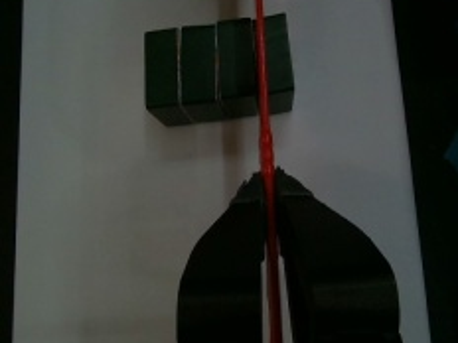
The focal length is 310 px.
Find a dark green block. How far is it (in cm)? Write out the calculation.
Position in the image: (160, 58)
Edge pixels: (144, 80), (176, 76)
Apparent size = sqrt((176 - 144)^2 + (80 - 76)^2) = 32 px
Actual size ≈ 1.9 cm
Depth = focal length * actual size / apparent size = 310 * 1.9 / 32 = 18.4 cm
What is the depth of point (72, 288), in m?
0.204
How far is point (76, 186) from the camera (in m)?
0.211
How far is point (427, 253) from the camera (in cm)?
19.3
